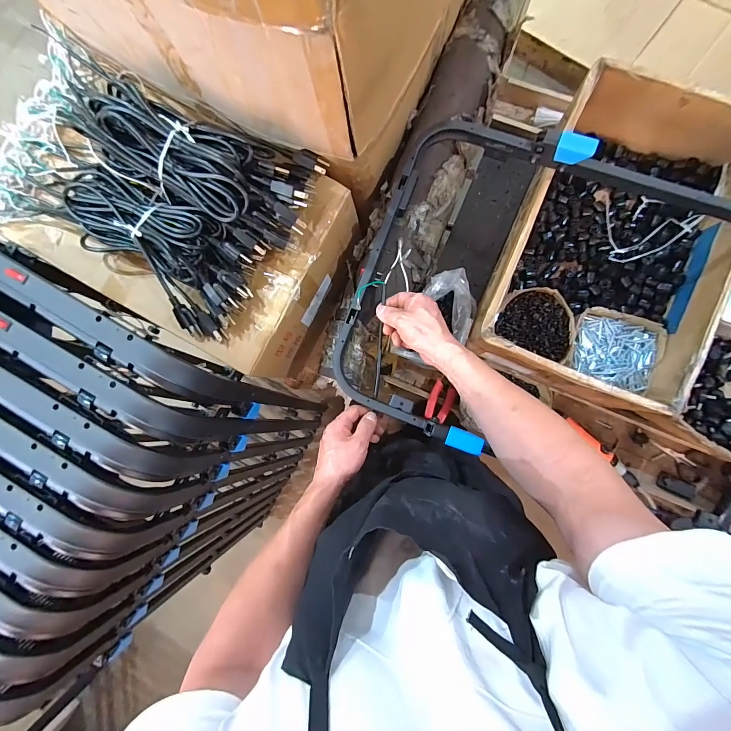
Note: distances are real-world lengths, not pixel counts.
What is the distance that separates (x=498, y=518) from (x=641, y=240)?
67.2 cm

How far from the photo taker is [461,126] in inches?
23.35

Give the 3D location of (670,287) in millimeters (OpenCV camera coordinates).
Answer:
(596, -153, 704)

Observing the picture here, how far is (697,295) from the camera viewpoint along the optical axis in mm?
642

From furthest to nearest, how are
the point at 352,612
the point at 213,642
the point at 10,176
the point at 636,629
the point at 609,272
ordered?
the point at 609,272
the point at 10,176
the point at 213,642
the point at 352,612
the point at 636,629

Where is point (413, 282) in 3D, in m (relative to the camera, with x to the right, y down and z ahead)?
(0.089, -0.153, 0.662)

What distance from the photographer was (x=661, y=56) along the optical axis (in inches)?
53.19

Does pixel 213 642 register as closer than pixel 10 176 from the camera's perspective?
Yes

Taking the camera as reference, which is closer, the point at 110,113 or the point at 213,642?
the point at 213,642

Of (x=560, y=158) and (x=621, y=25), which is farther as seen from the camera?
(x=621, y=25)

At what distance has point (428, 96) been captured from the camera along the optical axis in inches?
25.65

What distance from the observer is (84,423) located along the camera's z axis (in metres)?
0.457

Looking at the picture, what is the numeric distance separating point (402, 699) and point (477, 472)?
0.386 m

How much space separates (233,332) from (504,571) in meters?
0.485

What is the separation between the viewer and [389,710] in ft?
0.770

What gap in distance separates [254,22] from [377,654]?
59.3cm

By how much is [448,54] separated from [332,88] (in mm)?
349

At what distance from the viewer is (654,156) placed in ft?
2.384

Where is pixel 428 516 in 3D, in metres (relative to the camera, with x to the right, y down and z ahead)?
(0.066, 0.157, 0.374)

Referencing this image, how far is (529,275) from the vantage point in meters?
0.748

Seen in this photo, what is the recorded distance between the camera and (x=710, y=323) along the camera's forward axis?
586 mm

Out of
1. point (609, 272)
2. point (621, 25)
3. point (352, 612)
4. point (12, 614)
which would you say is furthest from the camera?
point (621, 25)

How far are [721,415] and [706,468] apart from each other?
0.449 ft
